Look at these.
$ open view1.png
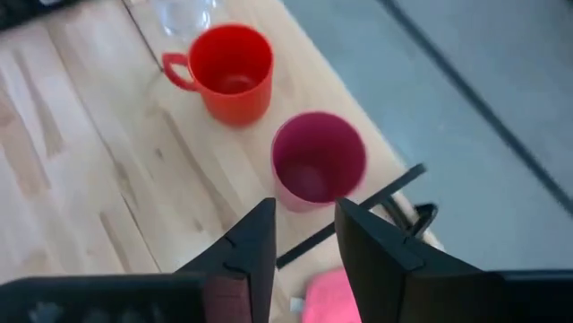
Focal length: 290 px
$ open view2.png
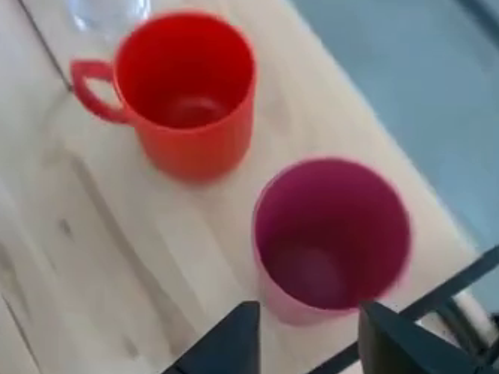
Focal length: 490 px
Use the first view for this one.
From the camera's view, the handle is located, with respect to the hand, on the left.
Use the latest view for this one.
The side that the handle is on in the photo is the left.
